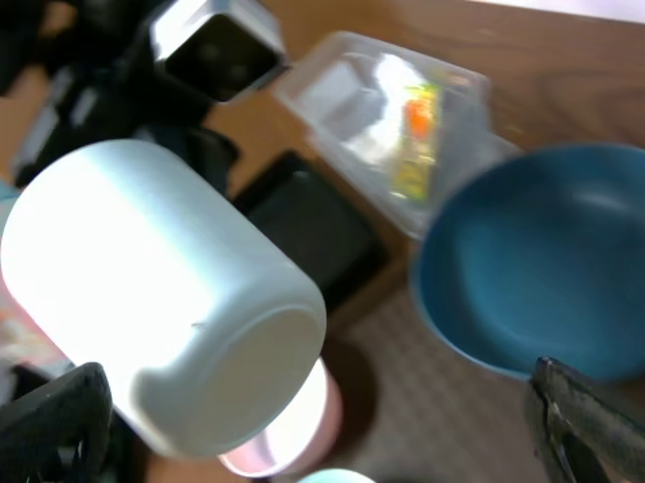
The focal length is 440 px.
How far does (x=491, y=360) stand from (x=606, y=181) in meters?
0.167

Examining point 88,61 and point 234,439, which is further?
point 88,61

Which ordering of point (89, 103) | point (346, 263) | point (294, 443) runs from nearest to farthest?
point (89, 103) < point (294, 443) < point (346, 263)

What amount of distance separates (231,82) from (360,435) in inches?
11.62

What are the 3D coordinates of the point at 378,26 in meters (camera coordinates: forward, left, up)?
(0.794, -0.101, 0.394)

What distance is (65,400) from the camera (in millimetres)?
79

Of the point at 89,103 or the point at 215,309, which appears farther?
the point at 89,103

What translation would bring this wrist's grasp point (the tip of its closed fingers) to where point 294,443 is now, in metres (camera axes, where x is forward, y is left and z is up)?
(0.294, 0.022, -0.147)

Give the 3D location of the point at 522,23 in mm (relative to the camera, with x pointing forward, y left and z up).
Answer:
(565, -258, 282)

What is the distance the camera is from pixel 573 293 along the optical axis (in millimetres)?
335

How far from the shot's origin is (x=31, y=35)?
0.216 meters

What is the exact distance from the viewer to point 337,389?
15.16 inches

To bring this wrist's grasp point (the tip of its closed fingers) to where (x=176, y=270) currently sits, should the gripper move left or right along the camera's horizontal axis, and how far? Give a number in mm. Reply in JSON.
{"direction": "left", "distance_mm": 34}

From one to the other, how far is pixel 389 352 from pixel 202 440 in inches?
11.71

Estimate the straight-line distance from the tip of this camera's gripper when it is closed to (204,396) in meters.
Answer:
0.028

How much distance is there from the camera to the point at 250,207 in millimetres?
629

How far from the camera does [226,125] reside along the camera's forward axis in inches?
33.21

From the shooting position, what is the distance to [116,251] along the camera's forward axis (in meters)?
0.113

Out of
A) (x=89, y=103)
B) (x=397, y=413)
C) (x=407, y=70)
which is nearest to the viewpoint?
(x=89, y=103)

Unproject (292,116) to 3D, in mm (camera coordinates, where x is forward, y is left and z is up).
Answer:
(739, 52, 214)

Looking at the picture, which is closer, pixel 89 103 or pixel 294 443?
pixel 89 103

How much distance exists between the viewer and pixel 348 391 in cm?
39.2

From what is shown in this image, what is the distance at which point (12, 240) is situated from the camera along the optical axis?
125mm

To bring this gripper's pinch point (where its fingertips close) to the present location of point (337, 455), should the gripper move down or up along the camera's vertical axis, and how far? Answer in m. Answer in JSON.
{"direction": "down", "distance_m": 0.144}

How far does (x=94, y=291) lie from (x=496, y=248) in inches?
13.86

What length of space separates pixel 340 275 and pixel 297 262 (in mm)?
106

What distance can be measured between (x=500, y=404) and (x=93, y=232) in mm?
304
